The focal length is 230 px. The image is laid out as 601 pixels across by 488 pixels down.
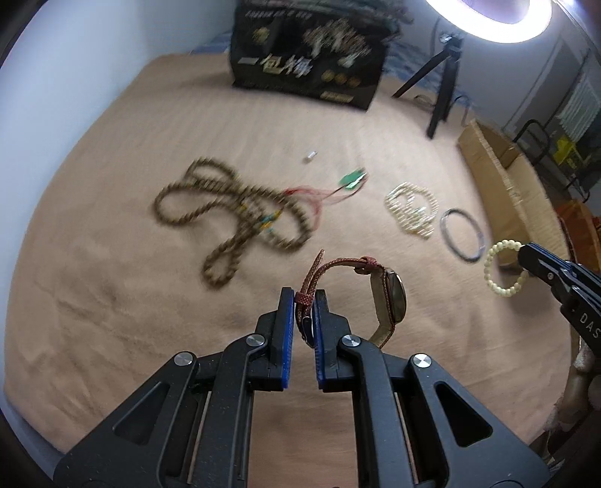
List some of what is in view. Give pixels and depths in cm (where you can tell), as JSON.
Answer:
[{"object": "brown bead strand", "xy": [251, 228]}, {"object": "tan blanket", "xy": [113, 300], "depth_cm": 14.7}, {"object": "wristwatch", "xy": [392, 296], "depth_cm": 11.1}]

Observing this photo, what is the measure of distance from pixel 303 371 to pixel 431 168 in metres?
0.295

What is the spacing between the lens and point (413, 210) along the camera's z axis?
0.233m

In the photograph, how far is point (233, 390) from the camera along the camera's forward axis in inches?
2.13

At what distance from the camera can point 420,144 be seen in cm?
30.3

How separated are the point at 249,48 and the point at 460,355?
1.548 feet

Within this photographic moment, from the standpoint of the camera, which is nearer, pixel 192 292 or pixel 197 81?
pixel 192 292

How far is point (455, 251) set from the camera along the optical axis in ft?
0.706

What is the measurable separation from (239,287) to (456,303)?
0.671 feet

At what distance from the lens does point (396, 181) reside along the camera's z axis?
0.823 ft

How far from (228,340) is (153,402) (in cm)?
11.1

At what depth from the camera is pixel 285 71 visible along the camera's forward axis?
0.937 feet

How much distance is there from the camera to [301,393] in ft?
0.463

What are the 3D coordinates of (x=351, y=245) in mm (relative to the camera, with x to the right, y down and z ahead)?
(44, 7, 202)

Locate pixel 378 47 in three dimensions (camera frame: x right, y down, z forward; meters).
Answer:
(0.111, -0.274, 0.236)

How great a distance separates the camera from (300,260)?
189mm

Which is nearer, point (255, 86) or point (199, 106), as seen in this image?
point (199, 106)

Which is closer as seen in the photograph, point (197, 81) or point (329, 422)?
point (329, 422)
